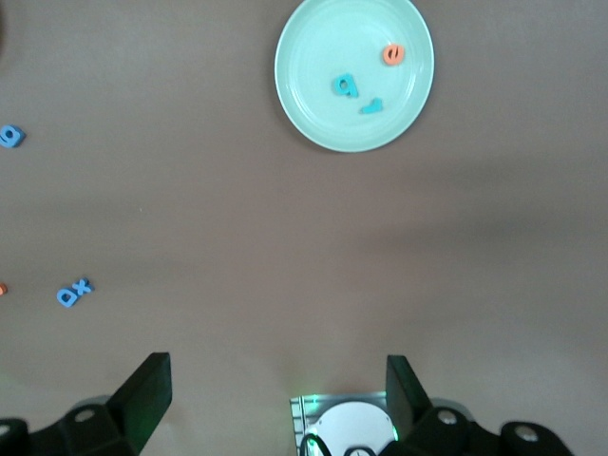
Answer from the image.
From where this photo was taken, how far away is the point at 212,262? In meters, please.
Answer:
Looks like 0.582 m.
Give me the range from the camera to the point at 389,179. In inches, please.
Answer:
Roughly 20.8 in.
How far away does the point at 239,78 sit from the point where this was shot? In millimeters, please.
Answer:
The depth is 484 mm.
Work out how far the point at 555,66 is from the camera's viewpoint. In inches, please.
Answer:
It's about 18.6 in away.
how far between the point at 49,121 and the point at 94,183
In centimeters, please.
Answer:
10.0 cm or so.
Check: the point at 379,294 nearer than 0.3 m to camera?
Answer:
No.
